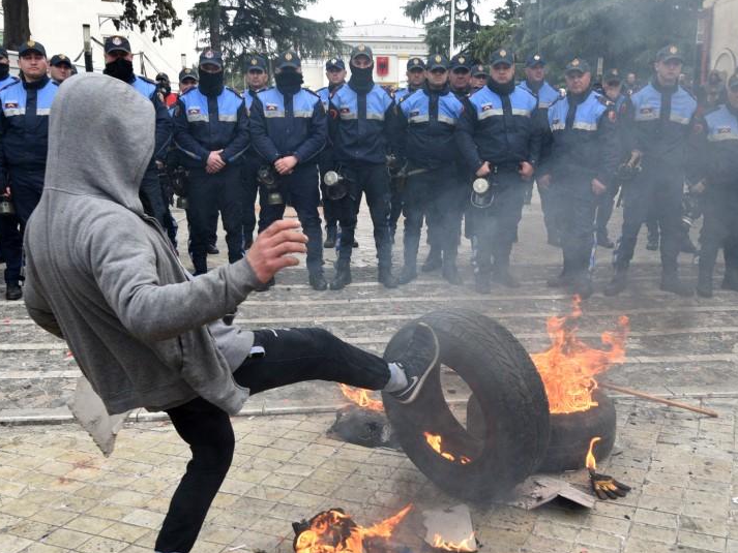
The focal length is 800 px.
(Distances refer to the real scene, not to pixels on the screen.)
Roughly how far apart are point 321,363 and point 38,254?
124 cm

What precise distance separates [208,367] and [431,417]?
168cm

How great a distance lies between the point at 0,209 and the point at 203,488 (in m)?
6.21

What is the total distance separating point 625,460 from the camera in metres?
4.58

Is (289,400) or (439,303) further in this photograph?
(439,303)

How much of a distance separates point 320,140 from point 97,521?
5.58 m

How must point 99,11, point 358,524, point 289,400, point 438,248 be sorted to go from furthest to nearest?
point 99,11 → point 438,248 → point 289,400 → point 358,524

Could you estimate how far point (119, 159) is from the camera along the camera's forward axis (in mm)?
2722

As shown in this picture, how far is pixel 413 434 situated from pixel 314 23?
3206cm

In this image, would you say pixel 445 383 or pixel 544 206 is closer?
pixel 445 383

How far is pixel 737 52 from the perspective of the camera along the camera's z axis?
24.0 m

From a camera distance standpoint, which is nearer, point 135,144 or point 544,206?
point 135,144

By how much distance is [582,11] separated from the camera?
36.2 feet

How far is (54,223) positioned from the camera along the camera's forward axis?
2673 mm

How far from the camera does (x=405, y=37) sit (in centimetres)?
6643

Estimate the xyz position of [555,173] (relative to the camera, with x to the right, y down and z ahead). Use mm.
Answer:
(2078, -1149, 8944)

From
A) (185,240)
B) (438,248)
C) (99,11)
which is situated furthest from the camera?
(99,11)

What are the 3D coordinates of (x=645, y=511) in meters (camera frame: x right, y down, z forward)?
(1.39, 1.18, 3.96)

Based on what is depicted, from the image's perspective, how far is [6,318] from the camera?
7.79 metres

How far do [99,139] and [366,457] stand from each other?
266cm

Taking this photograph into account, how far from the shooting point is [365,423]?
16.1ft

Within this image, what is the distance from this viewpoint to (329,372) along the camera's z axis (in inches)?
136

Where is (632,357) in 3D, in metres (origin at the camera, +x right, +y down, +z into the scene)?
(2.19, 0.67, 6.57)
